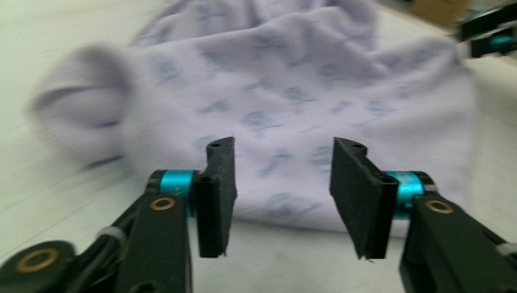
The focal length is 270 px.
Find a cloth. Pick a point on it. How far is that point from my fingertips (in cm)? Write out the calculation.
Where the fingertips would meet: at (281, 164), depth ≈ 11.4 cm
Cloth: at (272, 86), depth ≈ 23.9 cm
Ahead = object depth − fingertip depth = 23.9 − 11.4 = 12.5 cm
Right of the fingertips ≈ 0.3 cm
Down from the fingertips ≈ -6.2 cm
Total distance = √(ahead² + right² + down²) = √(12.5² + 0.3² + (-6.2)²) = 14.0 cm
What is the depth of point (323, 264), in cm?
14.5
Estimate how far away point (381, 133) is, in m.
0.228
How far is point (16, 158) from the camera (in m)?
0.157
